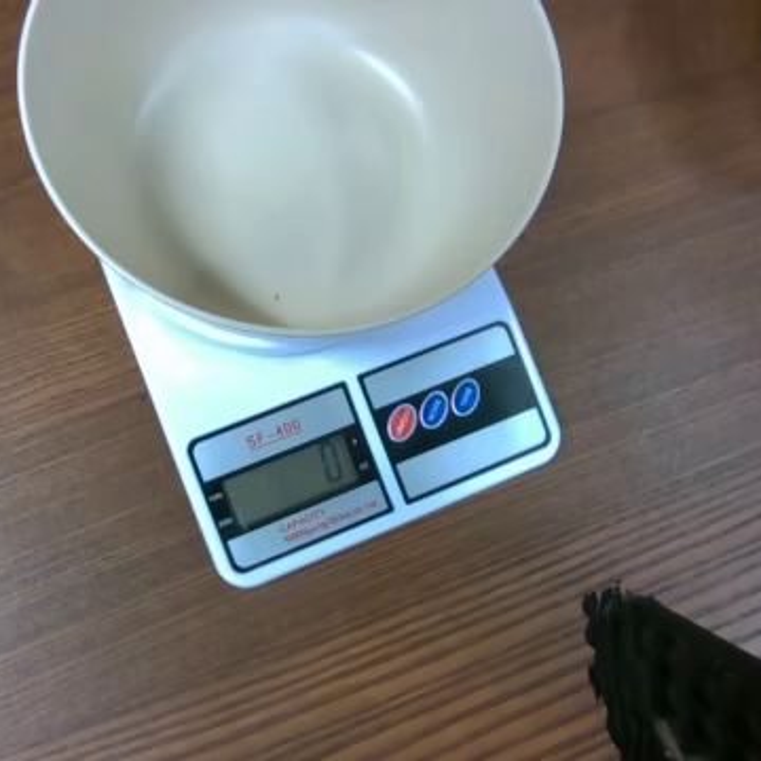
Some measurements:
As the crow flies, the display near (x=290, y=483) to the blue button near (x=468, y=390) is three inches.
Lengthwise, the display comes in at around two inches.
